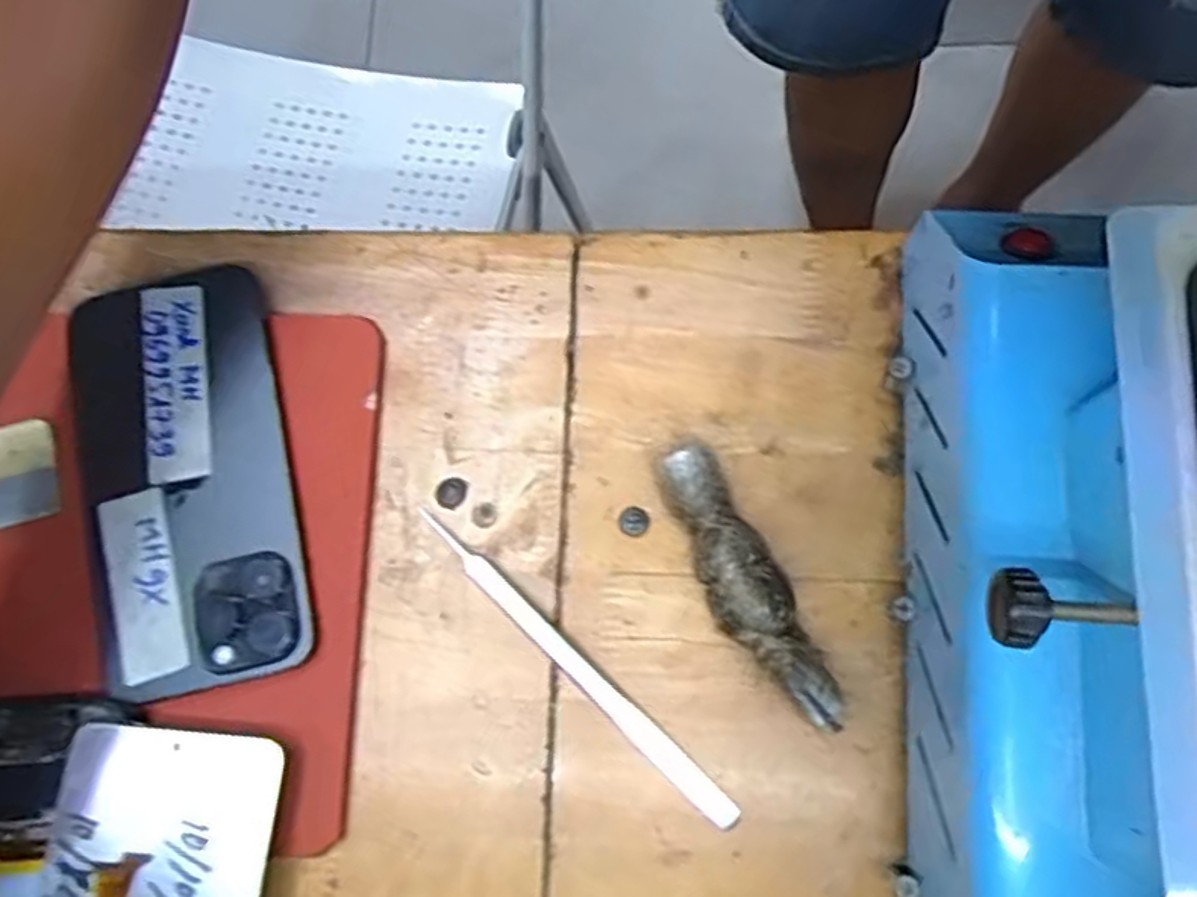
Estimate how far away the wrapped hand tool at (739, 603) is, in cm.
32.3
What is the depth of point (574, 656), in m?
0.320
